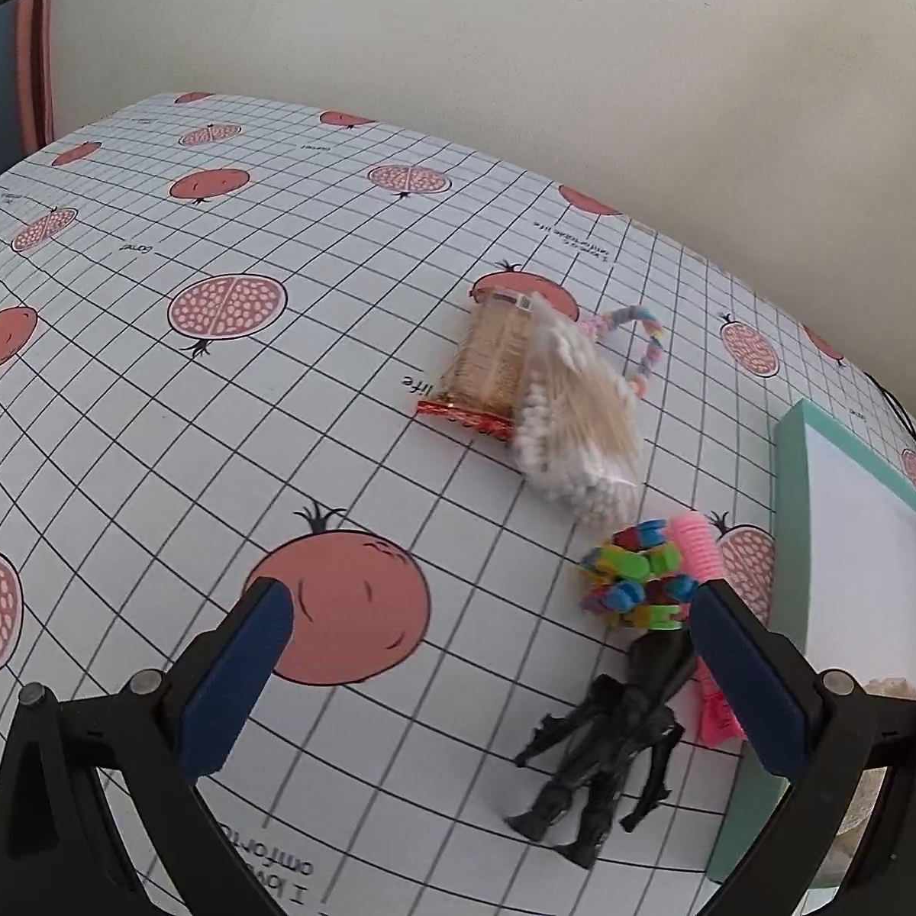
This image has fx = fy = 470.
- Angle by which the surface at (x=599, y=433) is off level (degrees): 15 deg
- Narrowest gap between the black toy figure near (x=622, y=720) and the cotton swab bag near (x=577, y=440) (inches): 2.1 inches
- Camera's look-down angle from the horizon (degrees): 56 deg
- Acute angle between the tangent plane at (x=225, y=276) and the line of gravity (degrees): 90 deg
